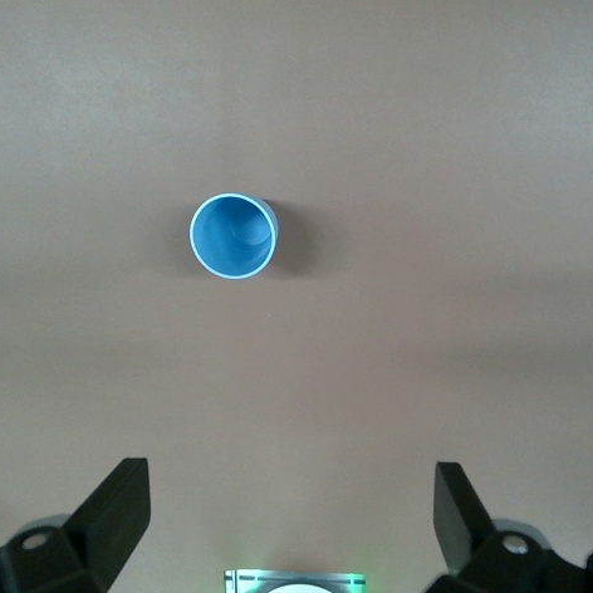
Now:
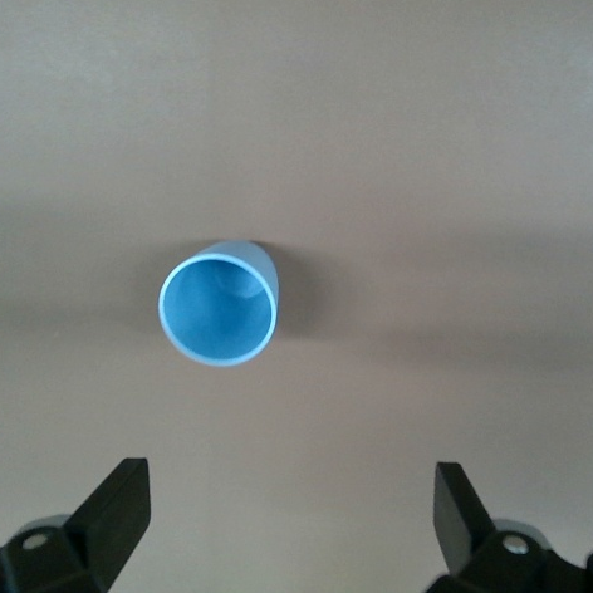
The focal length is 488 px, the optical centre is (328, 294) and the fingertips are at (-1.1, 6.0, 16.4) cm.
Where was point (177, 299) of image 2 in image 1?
[203, 231]
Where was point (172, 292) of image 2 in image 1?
[199, 224]
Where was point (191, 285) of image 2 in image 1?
[212, 225]
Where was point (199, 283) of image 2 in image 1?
[218, 225]
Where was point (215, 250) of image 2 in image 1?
[234, 192]
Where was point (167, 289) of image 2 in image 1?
[196, 221]
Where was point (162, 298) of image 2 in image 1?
[192, 225]
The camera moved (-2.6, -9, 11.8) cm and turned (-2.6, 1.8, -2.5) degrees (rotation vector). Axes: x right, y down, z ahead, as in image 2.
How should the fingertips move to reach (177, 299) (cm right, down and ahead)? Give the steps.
In image 1: (203, 231)
Lens distortion: small
With the camera's turn undone = (203, 231) rotated by (2.6, -1.8, 2.5) degrees = (189, 202)
Parallax in y = 202 - 299 = -97 px
Pixels from centre = 202 - 294 = -92 px
Depth = (focal length * move down - pixels from centre * move ahead) / parallax = (488 * (-9) - (-92) * 11.8) / (-97) = (-4392 - (-1085.6)) / (-97) = -3306.4 / (-97) = 34.1 cm
Right of the camera = (x - centre x) * depth / focal length = (177 - 328) * 34.1 / 488 = -10.6 cm
Down from the camera = (y - centre y) * depth / focal length = (299 - 294) * 34.1 / 488 = 0.3 cm
Offset = (right, down, depth) - fingertips = (-10.6, 0.3, 34.1) - (-1.1, 6.0, 16.4) = (-9.5, -5.7, 17.7) cm
Between the fingers? no
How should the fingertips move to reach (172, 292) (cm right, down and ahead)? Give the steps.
In image 1: (199, 224)
Lens distortion: small
With the camera's turn undone = (199, 224) rotated by (2.6, -1.8, 2.5) degrees = (185, 195)
Parallax in y = 195 - 292 = -97 px
Pixels from centre = 195 - 294 = -99 px
Depth = (focal length * move down - pixels from centre * move ahead) / parallax = (488 * (-9) - (-99) * 11.8) / (-97) = (-4392 - (-1168.2)) / (-97) = -3223.8 / (-97) = 33.2 cm
Right of the camera = (x - centre x) * depth / focal length = (172 - 328) * 33.2 / 488 = -10.6 cm
Down from the camera = (y - centre y) * depth / focal length = (292 - 294) * 33.2 / 488 = -0.1 cm
Offset = (right, down, depth) - fingertips = (-10.6, -0.1, 33.2) - (-1.1, 6.0, 16.4) = (-9.5, -6.1, 16.8) cm
Between the fingers? no
